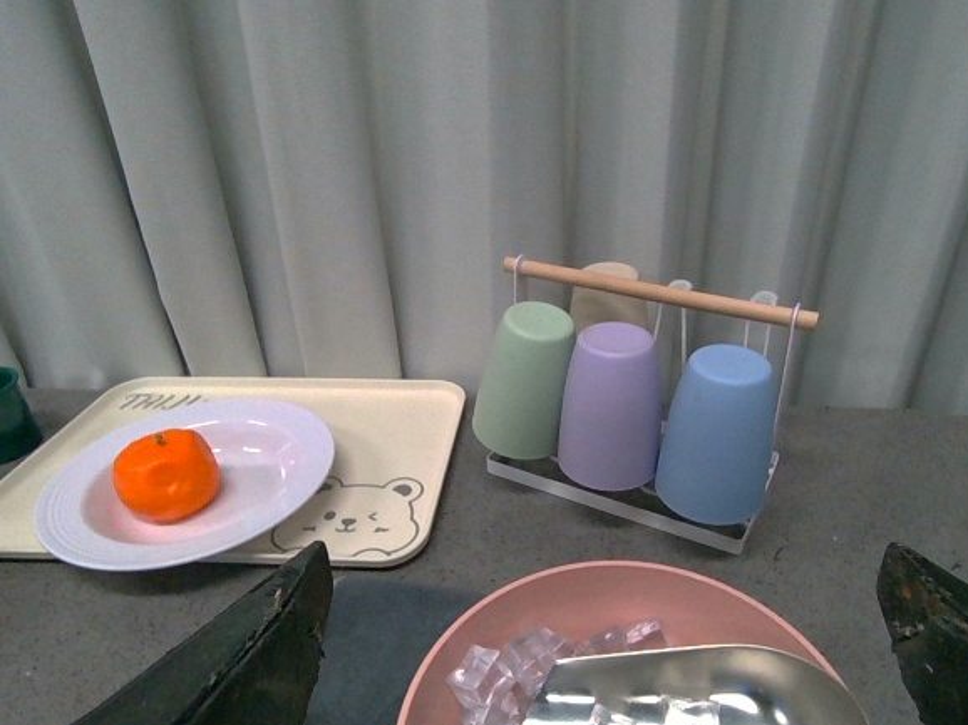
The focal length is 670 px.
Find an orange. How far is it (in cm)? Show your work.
Pixel: (164, 473)
Opposite edges: (149, 436), (184, 517)
Size in pixels = √((184 − 149)² + (517 − 436)²) = 88 px
Physical size ≈ 7.1 cm
Distance = focal length × physical size / size in pixels = 670 × 7.1 / 88 = 54.1 cm
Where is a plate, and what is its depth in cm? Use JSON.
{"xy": [273, 451], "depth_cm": 61.1}
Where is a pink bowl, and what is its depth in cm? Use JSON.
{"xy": [575, 598], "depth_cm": 36.0}
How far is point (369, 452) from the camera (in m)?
0.62
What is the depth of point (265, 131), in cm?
56.0
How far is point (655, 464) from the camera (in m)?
0.49
